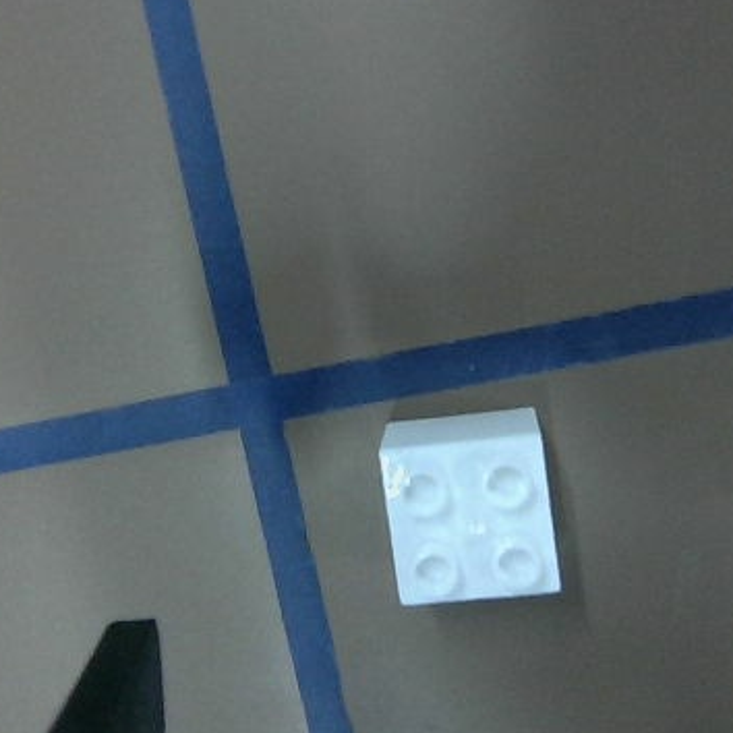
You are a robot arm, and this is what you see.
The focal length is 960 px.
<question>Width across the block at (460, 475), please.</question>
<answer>Around 3.0 cm</answer>
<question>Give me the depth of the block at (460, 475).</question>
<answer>Around 17.8 cm</answer>
